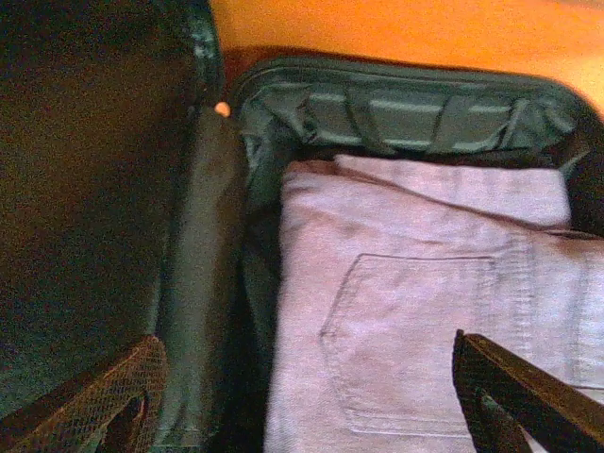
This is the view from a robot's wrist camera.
- Say whether the spot at pixel (135,182) sits closer to the lens than the folded grey-purple garment @ (425,311) does. Answer in JSON.
- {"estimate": true}
- Need depth of the spot at pixel (214,95) from the camera. Report lengths in mm. Answer in JSON.
- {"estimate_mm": 277}
- What is the direct line distance between the folded grey-purple garment @ (425,311) and the spot at pixel (40,318)? Report lengths in mm. Answer in JSON.
- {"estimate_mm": 233}
- does the spot at pixel (200,121) sit closer to the lens than the spot at pixel (71,376) does
Answer in JSON.
- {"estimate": false}
- What's the depth of the spot at pixel (343,330) in this frame? Report lengths in mm. Answer in JSON.
- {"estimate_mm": 250}
- The spot at pixel (327,357) vs the spot at pixel (40,318): how much deeper into the scene is the first? Report lengths in mm. Answer in JSON.
- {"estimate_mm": 91}
- Roughly how far is the spot at pixel (71,376) from the spot at pixel (214,95) in the actual scene? Report lengths in mm. Answer in JSON.
- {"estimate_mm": 204}
